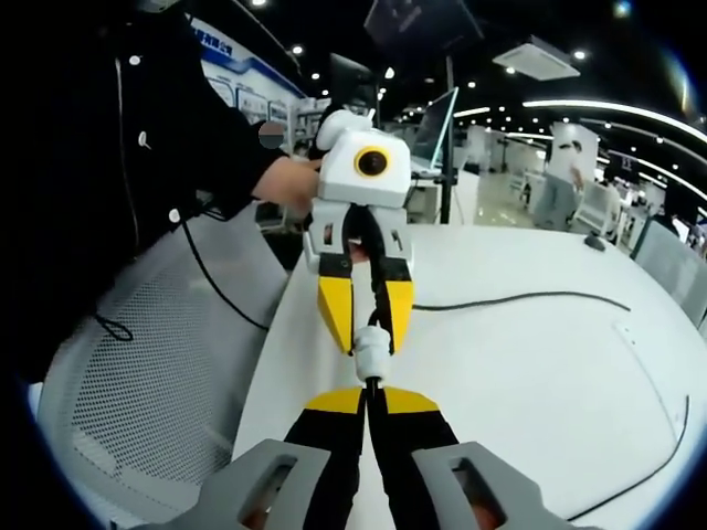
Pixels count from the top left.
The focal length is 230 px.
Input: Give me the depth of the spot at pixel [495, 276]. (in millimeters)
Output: 382 millimeters
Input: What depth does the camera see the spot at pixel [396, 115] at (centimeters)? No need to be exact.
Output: 415 centimeters
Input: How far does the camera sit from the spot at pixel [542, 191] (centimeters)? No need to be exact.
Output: 257 centimeters
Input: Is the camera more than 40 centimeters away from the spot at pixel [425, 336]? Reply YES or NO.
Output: NO
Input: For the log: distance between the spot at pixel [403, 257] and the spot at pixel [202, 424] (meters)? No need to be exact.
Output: 0.25 meters
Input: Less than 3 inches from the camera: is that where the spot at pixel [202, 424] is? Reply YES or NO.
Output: NO
